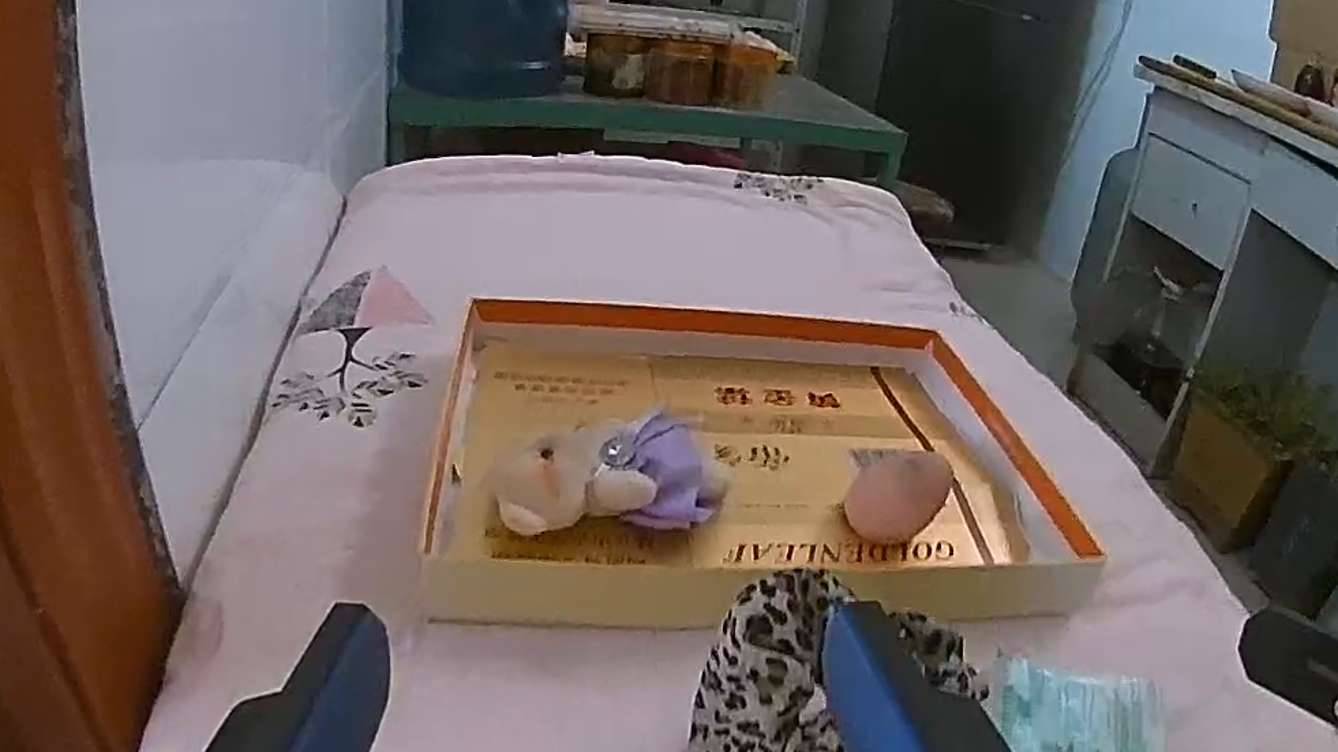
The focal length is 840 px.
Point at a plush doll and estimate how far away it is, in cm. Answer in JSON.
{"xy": [645, 470], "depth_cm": 36.3}
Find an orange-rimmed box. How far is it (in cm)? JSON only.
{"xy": [797, 401], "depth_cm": 48.8}
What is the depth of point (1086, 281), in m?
1.777
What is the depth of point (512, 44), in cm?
118.9
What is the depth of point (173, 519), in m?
0.329
